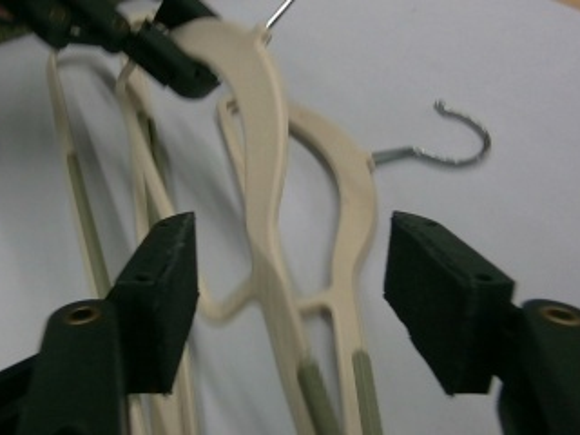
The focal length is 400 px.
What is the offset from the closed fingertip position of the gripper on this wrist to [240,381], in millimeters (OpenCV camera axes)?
(-20, 61, 48)

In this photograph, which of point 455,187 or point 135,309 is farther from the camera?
point 455,187

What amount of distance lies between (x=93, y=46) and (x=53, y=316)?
0.442 feet

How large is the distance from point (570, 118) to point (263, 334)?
0.23 metres

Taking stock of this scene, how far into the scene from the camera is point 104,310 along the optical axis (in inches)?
2.57

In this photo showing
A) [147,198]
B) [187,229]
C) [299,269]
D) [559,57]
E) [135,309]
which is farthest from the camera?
[559,57]

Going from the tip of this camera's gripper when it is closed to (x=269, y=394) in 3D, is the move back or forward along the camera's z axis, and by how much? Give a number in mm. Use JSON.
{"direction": "forward", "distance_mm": 46}

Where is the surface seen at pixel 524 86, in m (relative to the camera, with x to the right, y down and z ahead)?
(0.156, -0.088, 0.276)

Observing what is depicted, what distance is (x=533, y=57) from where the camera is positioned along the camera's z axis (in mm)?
296

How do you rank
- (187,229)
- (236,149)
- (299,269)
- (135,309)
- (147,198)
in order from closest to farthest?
(135,309) < (187,229) < (299,269) < (147,198) < (236,149)

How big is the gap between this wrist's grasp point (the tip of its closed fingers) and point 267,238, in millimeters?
10

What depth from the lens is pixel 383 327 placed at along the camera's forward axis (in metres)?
0.18

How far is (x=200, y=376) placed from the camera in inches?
6.36

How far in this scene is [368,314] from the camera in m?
0.18

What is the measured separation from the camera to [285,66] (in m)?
0.29

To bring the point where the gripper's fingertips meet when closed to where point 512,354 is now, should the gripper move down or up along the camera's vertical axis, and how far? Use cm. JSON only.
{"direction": "down", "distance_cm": 1.7}

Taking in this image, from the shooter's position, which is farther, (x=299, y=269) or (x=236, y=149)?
(x=236, y=149)

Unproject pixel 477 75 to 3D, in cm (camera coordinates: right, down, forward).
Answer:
(12.9, -9.9, 28.3)

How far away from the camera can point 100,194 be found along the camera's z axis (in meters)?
0.22

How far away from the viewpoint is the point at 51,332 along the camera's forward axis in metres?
0.06

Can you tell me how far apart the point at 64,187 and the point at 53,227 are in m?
0.03

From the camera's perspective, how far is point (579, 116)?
0.846 feet

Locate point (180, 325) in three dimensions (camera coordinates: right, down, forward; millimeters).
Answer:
(-23, 22, 80)

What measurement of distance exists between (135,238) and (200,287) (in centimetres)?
4.7

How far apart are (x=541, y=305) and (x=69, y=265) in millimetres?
196

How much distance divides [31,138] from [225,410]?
0.21m

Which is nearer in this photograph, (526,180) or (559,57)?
(526,180)
